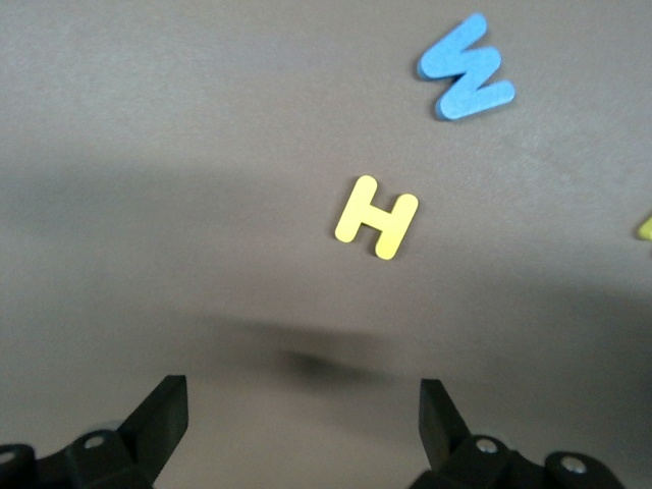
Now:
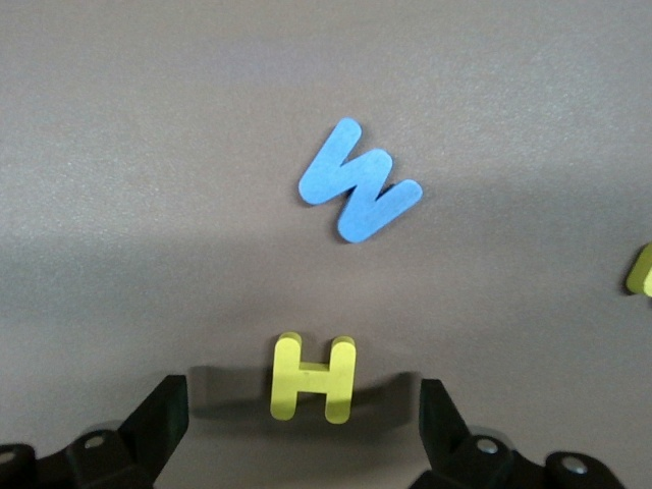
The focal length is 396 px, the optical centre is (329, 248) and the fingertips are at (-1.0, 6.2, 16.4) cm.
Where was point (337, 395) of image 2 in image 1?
[391, 235]
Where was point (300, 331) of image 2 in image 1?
[377, 180]
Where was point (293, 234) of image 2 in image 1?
[400, 100]
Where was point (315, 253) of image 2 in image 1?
[411, 120]
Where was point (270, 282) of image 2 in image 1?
[367, 133]
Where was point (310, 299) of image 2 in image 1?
[394, 156]
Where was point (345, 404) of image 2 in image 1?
[395, 243]
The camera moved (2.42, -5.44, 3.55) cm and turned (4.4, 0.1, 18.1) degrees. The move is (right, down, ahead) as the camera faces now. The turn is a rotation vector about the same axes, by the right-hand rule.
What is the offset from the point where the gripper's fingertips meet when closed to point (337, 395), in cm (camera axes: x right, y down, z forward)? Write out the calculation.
Same point in image 1: (391, 235)
Lens distortion: small
With the camera's turn undone = (391, 235) rotated by (-4.4, -0.1, -18.1) degrees = (388, 246)
Disparity in y = 246 - 395 = -149 px
Pixels from centre = 246 - 248 = -2 px
Depth = (focal length * move down - pixels from centre * move ahead) / disparity = (396 * (-5.44) - (-2) * 3.55) / (-149) = (-2154.24 - (-7.1)) / (-149) = -2147.14 / (-149) = 14.4 cm
Right of the camera = (x - centre x) * depth / focal length = (337 - 329) * 14.4 / 396 = 0.3 cm
Down from the camera = (y - centre y) * depth / focal length = (395 - 248) * 14.4 / 396 = 5.3 cm
From the fingertips = (right, down, depth) - fingertips = (0.3, 5.3, 14.4) - (-1.0, 6.2, 16.4) = (1.3, -0.9, -2.0) cm
If I closed now, would that point be between the fingertips? maybe
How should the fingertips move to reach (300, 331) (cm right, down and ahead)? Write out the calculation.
Same point in image 1: (377, 180)
Lens distortion: small
With the camera's turn undone = (377, 180) rotated by (-4.4, -0.1, -18.1) degrees = (357, 199)
Disparity in y = 199 - 331 = -132 px
Pixels from centre = 199 - 248 = -49 px
Depth = (focal length * move down - pixels from centre * move ahead) / disparity = (396 * (-5.44) - (-49) * 3.55) / (-132) = (-2154.24 - (-173.95)) / (-132) = -1980.29 / (-132) = 15.0 cm
Right of the camera = (x - centre x) * depth / focal length = (300 - 329) * 15.0 / 396 = -1.1 cm
Down from the camera = (y - centre y) * depth / focal length = (331 - 248) * 15.0 / 396 = 3.1 cm
From the fingertips = (right, down, depth) - fingertips = (-1.1, 3.1, 15.0) - (-1.0, 6.2, 16.4) = (-0.1, -3.1, -1.4) cm
If I closed now, would that point be between the fingertips? no
